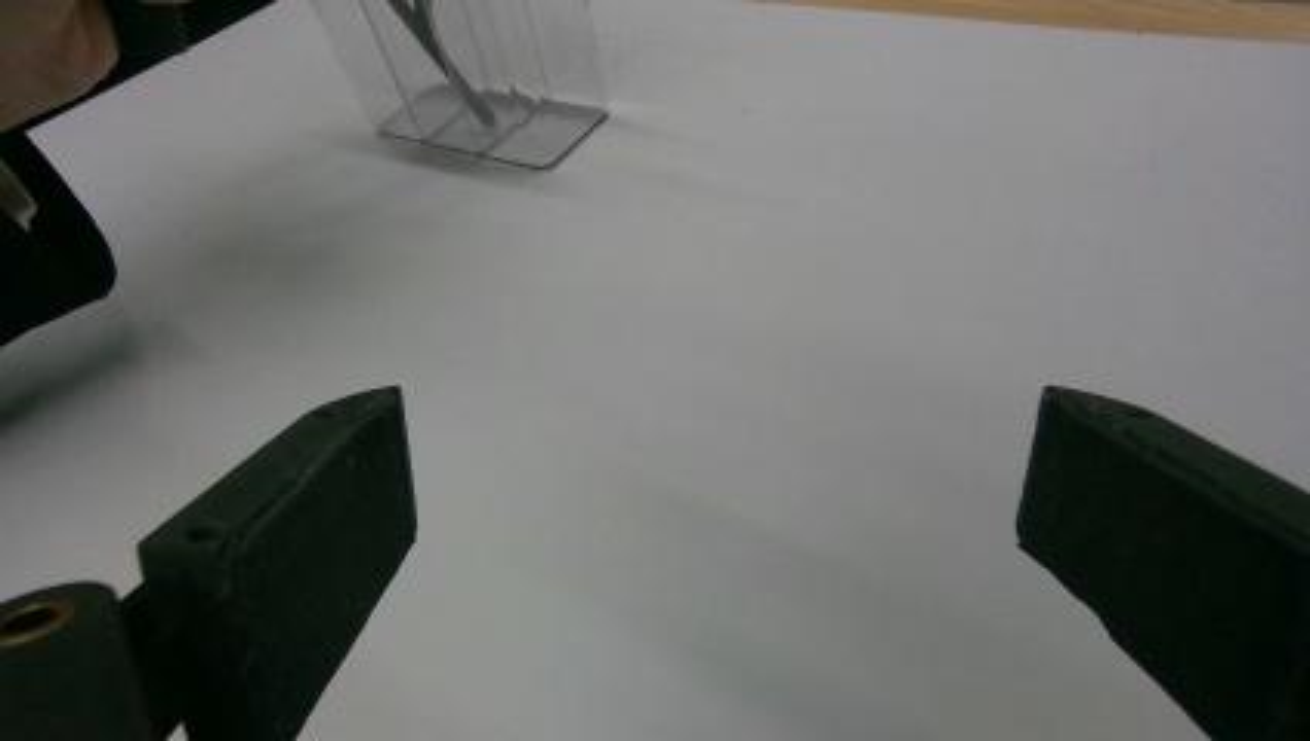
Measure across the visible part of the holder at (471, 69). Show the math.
Actual size ≈ 13.1 cm
Opposite edges: (353, 84), (600, 84)
Size in the image = 600 - 353 = 247 px
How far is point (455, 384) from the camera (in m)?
0.238
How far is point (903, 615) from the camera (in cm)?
16.5
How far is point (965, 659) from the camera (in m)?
0.157
